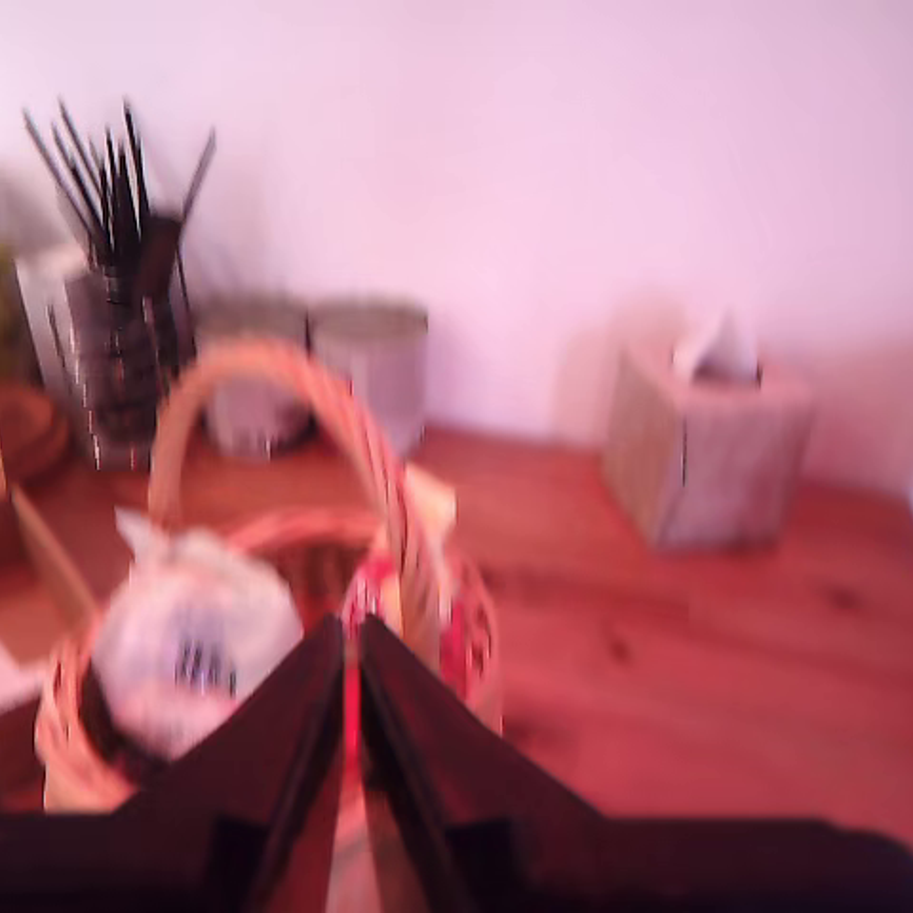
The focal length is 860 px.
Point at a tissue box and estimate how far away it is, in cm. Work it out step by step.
Location: (700, 461)
Edge pixels: (607, 439), (797, 467)
Size in pixels = sqrt((797 - 607)**2 + (467 - 439)**2) = 192 px
Real size ~ 13.7 cm
Distance = focal length * real size / size in pixels = 860 * 13.7 / 192 = 61.4 cm
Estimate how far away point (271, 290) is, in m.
0.799
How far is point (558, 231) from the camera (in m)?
0.676
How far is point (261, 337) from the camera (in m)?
0.703
